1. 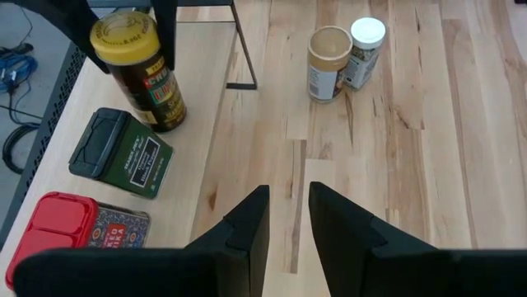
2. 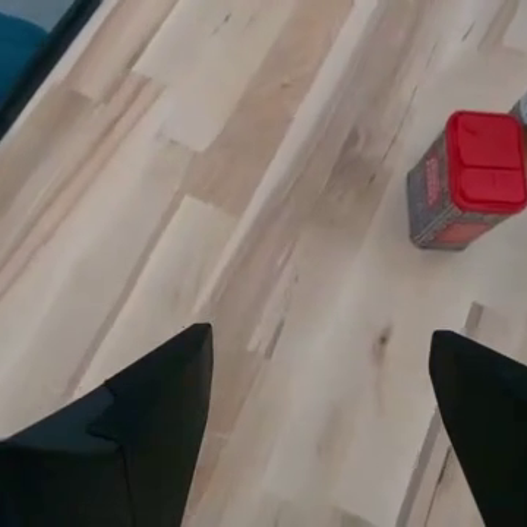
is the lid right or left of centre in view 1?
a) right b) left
b
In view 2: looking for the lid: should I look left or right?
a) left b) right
b
